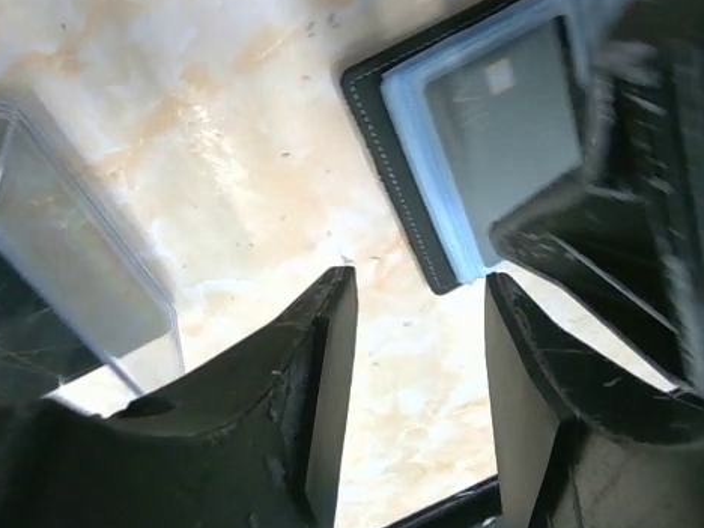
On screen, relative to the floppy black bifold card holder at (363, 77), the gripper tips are lower.
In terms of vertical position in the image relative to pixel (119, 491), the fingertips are further up.
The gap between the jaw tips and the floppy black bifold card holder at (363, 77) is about 8 cm.
